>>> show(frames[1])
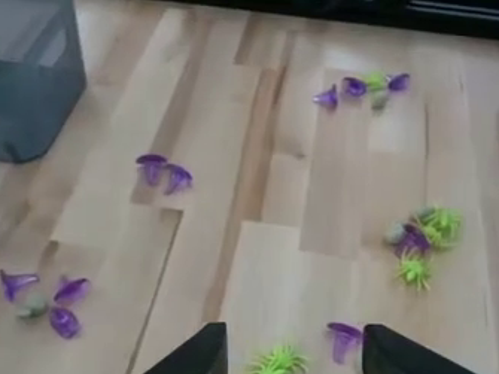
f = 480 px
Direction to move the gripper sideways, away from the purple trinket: left.
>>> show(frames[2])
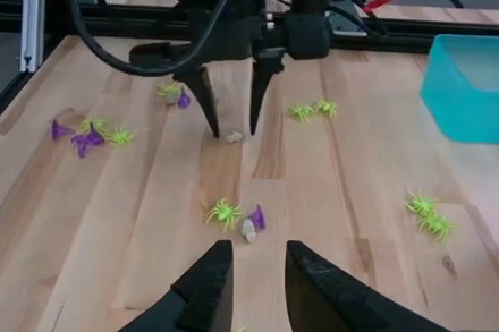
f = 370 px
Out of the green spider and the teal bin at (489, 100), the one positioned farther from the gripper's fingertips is the teal bin.
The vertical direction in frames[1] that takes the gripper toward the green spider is down.
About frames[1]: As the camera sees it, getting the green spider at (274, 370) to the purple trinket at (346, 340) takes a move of 46 millimeters right, 15 millimeters up and 18 millimeters forward.
